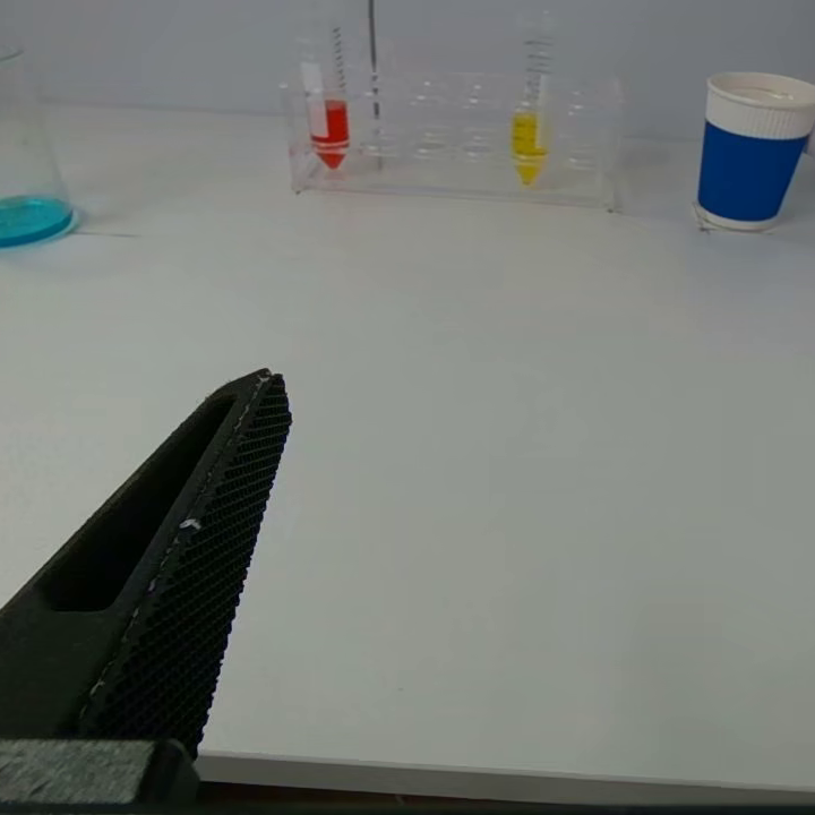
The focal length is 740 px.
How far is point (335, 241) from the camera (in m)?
0.470
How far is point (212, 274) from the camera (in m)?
0.430
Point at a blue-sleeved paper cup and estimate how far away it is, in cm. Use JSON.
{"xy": [762, 105], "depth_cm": 46.0}
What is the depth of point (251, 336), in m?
0.380
